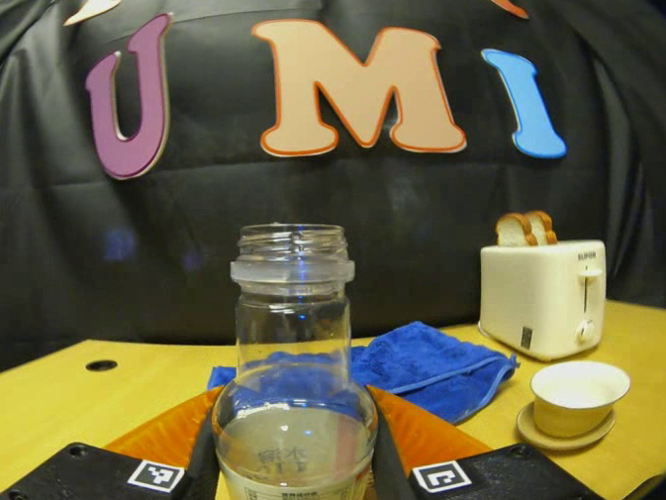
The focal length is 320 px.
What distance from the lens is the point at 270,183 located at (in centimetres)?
45.9

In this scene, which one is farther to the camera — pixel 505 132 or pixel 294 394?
pixel 505 132

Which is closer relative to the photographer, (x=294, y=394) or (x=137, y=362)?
(x=294, y=394)

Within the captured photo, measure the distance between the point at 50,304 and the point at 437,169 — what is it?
2.552 feet

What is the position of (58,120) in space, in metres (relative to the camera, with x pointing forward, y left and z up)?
(0.405, 0.543, 0.308)

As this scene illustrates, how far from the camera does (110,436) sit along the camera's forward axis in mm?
201

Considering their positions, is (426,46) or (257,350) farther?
(426,46)

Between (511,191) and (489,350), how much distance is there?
34.7 cm

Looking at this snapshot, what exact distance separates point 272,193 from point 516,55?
620 mm

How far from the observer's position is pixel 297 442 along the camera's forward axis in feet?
0.263

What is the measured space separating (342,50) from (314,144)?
0.209m

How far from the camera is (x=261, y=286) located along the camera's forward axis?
0.088 metres

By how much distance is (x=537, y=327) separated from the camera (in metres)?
0.320

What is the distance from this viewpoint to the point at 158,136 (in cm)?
42.9

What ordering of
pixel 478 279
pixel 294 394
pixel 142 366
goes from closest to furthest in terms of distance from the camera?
1. pixel 294 394
2. pixel 142 366
3. pixel 478 279

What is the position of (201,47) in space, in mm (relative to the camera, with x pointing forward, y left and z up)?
(419, 221, 417)

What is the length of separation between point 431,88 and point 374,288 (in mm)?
398

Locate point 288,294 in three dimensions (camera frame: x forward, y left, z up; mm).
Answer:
(88, 13, -14)

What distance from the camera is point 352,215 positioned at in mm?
477

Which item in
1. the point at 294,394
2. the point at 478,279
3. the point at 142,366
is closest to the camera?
the point at 294,394

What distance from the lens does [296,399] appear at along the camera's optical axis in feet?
0.295

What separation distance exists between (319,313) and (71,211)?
0.590 meters

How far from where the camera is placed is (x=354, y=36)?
0.441m
